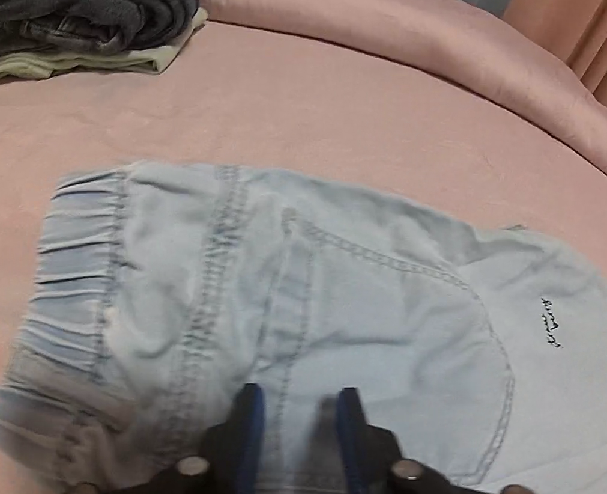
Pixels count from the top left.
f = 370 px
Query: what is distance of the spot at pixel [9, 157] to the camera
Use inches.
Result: 7 inches
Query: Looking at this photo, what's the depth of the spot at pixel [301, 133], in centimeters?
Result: 25 centimeters
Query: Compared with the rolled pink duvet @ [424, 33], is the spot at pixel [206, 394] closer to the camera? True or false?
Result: True
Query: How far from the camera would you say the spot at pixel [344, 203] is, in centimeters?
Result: 16 centimeters
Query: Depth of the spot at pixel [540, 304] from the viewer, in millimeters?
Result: 184 millimeters
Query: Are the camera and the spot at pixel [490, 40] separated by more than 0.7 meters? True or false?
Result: False
